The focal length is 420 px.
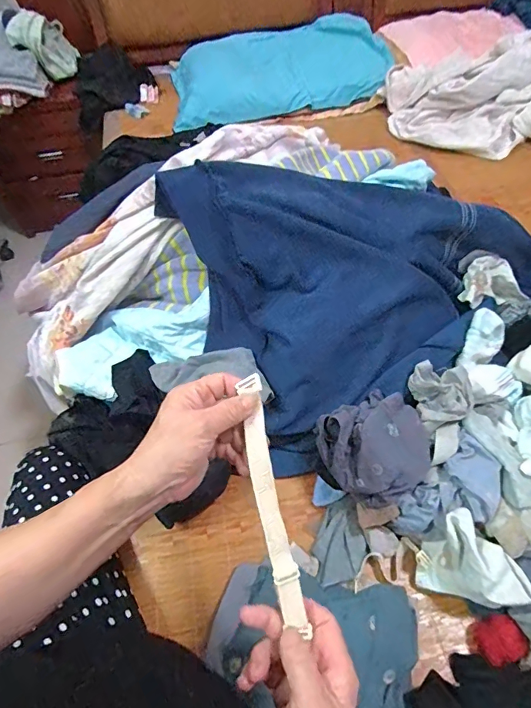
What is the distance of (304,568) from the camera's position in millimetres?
573

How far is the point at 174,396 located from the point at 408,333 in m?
0.407

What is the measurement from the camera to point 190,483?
355 mm

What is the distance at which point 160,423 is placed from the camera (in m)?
0.348

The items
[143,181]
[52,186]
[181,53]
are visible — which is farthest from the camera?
[52,186]

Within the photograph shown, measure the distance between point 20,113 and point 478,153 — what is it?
1360 mm

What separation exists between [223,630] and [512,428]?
0.503 metres

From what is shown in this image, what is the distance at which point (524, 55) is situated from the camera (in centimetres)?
110.7

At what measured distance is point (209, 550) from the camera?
0.596m

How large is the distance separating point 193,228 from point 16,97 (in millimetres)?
1084

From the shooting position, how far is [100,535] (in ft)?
1.097

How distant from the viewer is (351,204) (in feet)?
2.118

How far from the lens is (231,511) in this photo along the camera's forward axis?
0.631 m

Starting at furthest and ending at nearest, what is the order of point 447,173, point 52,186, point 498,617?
point 52,186 > point 447,173 > point 498,617

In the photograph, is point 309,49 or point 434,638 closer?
point 434,638

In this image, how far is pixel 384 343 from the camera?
2.051 ft

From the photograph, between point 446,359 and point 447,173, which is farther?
point 447,173

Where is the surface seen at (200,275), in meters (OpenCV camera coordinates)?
(-0.097, -0.117, 0.634)

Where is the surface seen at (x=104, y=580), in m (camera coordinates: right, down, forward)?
(-0.200, 0.280, 0.525)

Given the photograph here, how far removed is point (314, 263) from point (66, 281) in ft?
1.375

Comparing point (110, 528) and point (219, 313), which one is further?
point (219, 313)

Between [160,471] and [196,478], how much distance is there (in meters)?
0.040

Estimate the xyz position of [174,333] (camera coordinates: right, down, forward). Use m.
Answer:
(-0.137, -0.031, 0.637)
